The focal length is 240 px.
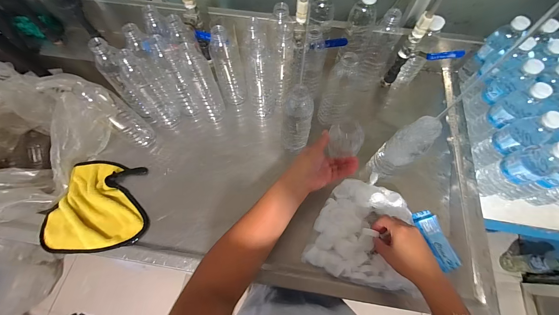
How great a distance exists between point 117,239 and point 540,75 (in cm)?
96.8

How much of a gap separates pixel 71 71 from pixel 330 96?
81.1 cm

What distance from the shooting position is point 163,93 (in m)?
0.57

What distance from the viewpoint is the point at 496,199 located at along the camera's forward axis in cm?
58.4

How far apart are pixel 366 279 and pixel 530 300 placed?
1375 millimetres

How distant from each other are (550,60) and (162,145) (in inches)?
35.10

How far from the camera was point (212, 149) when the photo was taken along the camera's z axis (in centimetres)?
59.7

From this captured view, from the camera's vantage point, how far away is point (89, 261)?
1.33 metres

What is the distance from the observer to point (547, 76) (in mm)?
521

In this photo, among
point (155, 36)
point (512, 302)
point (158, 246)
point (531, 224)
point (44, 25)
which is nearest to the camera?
point (155, 36)

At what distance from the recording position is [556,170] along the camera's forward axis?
1.476 feet

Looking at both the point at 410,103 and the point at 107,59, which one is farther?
the point at 410,103

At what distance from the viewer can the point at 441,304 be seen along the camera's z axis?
34.9 cm

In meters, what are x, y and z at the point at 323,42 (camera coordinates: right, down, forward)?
(0.089, -0.232, 0.495)

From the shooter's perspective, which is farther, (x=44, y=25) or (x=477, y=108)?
(x=44, y=25)

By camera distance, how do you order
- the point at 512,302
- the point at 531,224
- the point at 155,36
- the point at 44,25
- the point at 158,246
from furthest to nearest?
the point at 512,302, the point at 44,25, the point at 531,224, the point at 158,246, the point at 155,36

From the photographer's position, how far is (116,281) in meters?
1.38

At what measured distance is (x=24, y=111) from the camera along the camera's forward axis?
23.10 inches

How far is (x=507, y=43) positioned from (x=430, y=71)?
0.515 feet

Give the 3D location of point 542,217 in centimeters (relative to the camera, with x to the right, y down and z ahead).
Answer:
(60.1, 13.6, 55.9)

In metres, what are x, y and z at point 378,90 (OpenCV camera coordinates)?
(0.280, -0.188, 0.690)

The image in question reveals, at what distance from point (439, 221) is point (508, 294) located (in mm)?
1248

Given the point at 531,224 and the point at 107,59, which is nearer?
the point at 107,59
